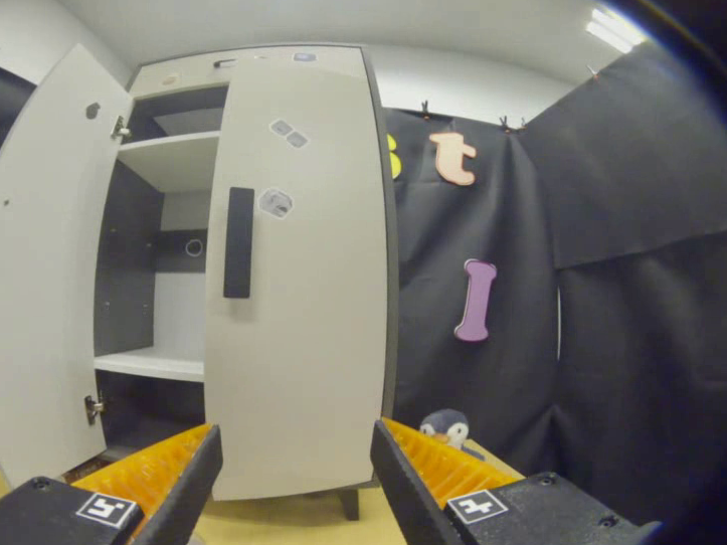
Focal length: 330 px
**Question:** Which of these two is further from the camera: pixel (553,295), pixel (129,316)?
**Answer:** pixel (553,295)

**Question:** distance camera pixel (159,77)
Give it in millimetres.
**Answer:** 455 mm

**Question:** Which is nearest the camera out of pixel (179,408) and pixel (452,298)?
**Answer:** pixel (179,408)

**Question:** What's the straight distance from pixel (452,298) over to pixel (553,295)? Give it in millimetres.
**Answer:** 446 mm

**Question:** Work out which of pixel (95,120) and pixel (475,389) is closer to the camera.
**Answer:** pixel (95,120)

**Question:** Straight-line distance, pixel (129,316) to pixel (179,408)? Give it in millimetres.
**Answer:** 315 mm

